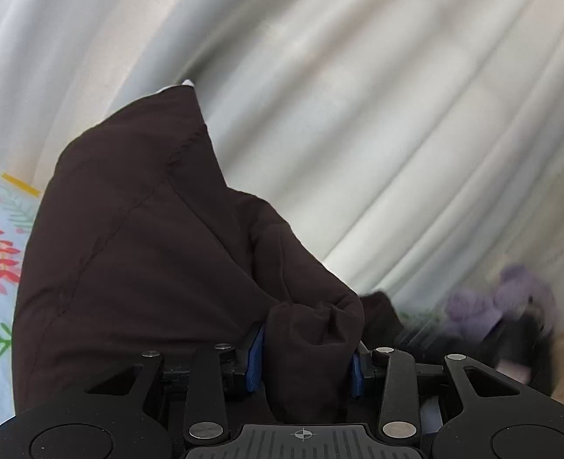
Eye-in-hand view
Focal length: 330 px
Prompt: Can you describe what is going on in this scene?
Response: A gripper at the bottom of the view has its fingers around a bunched part of a dark brown cloth item. Behind it hang pale draped folds, with a patterned light fabric to the left. Something purple and out of focus sits on the right.

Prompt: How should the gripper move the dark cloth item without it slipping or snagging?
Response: Keep a firm pinch on the bunched fabric and lift it slowly so the loose part can hang freely.

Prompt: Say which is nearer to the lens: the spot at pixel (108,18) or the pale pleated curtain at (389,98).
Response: spot at pixel (108,18)

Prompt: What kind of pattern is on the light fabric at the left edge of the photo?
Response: Colorful leafy plant print

